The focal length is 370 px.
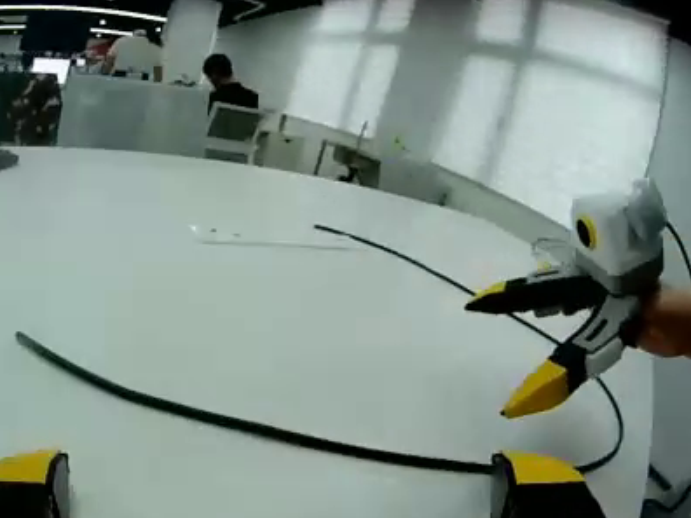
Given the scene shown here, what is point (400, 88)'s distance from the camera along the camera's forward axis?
130.85 inches

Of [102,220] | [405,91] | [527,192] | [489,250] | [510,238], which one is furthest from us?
[405,91]

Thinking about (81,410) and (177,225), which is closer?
(81,410)

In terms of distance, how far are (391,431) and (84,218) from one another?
1.503ft

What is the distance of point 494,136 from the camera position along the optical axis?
8.656ft

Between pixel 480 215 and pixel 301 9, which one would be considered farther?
pixel 301 9

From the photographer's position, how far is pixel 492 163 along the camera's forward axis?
8.729ft

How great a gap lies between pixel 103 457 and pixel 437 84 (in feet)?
11.392

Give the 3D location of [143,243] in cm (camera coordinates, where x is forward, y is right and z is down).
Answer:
(40.3, -24.3, -2.3)

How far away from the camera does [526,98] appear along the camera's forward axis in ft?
7.921

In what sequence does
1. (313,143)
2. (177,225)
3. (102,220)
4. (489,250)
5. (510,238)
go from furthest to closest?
(313,143) → (510,238) → (489,250) → (177,225) → (102,220)

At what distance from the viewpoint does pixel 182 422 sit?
19.7 centimetres

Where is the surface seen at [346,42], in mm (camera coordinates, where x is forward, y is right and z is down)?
(3858, 117, -2562)

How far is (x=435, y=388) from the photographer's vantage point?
1.095ft

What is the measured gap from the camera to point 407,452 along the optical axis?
9.57 inches

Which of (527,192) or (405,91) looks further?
(405,91)

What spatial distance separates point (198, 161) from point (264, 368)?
2.951 feet

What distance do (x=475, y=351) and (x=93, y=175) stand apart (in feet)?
2.412

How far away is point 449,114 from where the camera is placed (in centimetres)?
293.5

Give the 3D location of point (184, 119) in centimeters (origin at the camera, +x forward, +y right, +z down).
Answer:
(100.0, -47.4, -44.1)

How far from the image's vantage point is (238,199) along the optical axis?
2.326ft

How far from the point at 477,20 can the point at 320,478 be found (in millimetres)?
3553

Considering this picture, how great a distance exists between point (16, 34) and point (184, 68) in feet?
10.238
